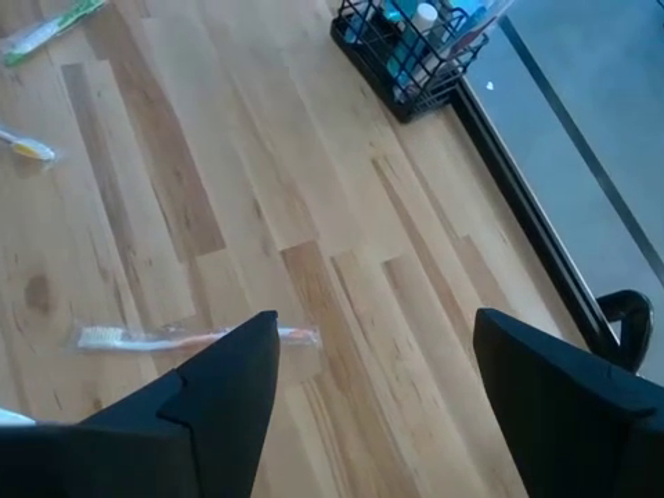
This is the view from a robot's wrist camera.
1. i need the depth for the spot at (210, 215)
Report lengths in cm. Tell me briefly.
The camera is separated from the spot at (210, 215) by 42.4 cm.
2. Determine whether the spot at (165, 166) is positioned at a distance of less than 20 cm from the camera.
no
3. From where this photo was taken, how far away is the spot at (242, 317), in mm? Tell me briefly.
Relative to the camera, the spot at (242, 317) sits at a depth of 398 mm.
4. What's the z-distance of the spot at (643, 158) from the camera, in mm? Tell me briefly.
The z-distance from the camera to the spot at (643, 158) is 1924 mm.
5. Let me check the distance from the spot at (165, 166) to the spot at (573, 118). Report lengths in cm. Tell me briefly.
Between the spot at (165, 166) and the spot at (573, 118), the distance is 196.9 cm.
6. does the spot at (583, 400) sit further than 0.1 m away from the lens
no
